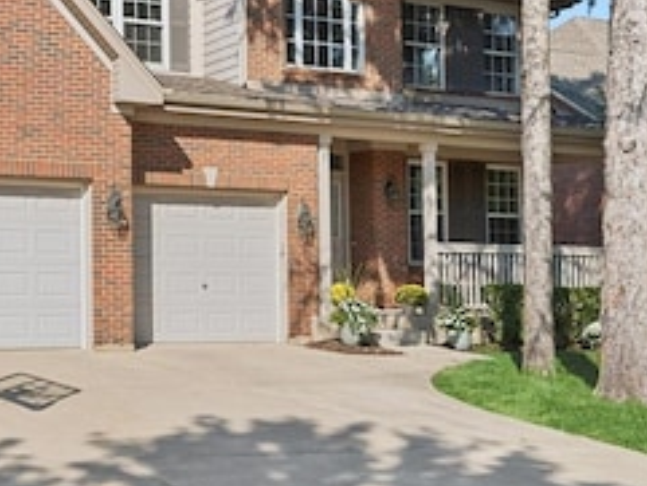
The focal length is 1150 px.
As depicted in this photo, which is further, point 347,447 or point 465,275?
point 465,275

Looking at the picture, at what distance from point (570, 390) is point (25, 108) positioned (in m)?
7.39

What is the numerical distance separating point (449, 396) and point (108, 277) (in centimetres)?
505

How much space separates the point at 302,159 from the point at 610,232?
624cm

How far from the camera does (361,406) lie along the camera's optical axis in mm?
11285

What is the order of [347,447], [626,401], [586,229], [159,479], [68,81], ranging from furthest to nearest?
[586,229] > [68,81] > [626,401] > [347,447] > [159,479]

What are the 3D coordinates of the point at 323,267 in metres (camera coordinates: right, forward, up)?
(-0.03, 17.55, -0.36)

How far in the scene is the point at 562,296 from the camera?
18.2 m

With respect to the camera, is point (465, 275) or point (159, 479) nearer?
point (159, 479)

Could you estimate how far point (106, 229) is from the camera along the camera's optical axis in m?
15.0

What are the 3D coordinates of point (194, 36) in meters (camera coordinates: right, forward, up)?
(-2.07, 18.24, 3.33)

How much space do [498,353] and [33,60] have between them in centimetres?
783

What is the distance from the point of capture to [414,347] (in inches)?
681

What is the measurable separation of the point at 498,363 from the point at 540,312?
936 mm

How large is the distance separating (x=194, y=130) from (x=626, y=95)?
6.51 m

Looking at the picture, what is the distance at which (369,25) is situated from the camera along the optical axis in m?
19.0

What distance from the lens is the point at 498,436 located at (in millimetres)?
10236

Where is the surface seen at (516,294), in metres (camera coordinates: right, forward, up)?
(2.84, 17.94, -0.74)

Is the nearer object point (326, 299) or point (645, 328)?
point (645, 328)

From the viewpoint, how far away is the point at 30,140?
1445cm

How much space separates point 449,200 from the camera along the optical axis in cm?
2074

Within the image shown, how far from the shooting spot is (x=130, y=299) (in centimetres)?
1529

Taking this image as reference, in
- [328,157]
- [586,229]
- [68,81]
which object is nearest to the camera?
[68,81]
